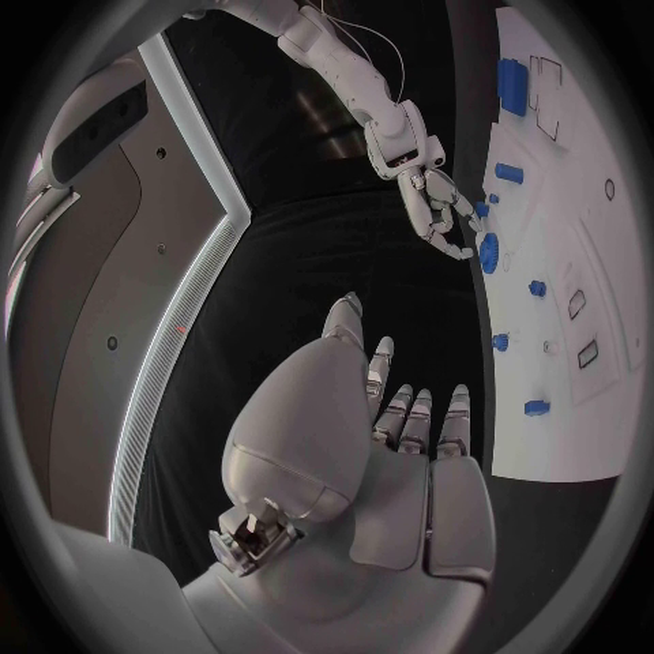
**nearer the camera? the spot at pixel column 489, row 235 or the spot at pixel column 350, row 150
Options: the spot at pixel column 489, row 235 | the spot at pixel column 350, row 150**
the spot at pixel column 489, row 235

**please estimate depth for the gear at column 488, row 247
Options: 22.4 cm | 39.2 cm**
22.4 cm

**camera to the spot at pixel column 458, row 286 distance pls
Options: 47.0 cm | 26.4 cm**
47.0 cm

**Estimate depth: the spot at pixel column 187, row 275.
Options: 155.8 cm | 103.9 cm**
103.9 cm

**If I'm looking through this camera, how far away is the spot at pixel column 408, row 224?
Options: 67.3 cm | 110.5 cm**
67.3 cm

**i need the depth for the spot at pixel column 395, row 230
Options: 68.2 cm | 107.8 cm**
68.2 cm

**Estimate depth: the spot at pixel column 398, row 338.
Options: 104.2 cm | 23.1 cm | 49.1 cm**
49.1 cm

